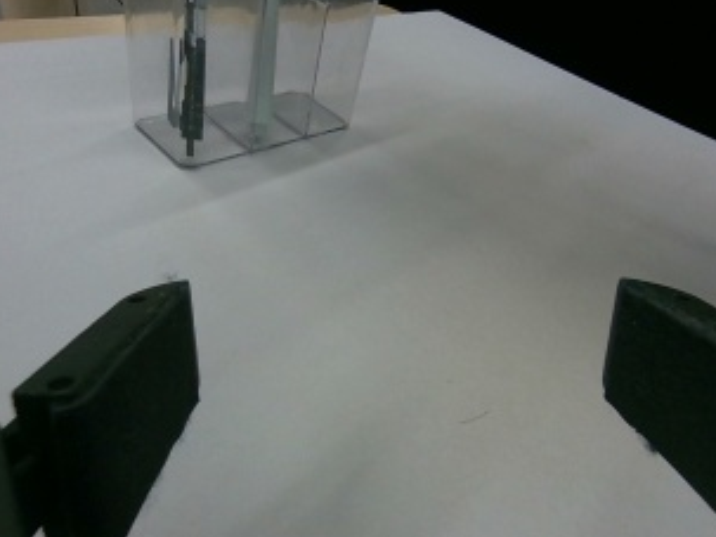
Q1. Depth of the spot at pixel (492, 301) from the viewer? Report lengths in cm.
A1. 24.7 centimetres

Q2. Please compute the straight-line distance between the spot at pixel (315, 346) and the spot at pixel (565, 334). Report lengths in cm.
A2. 12.1 centimetres

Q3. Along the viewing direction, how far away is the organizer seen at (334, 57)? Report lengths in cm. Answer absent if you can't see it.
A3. 29.5 centimetres

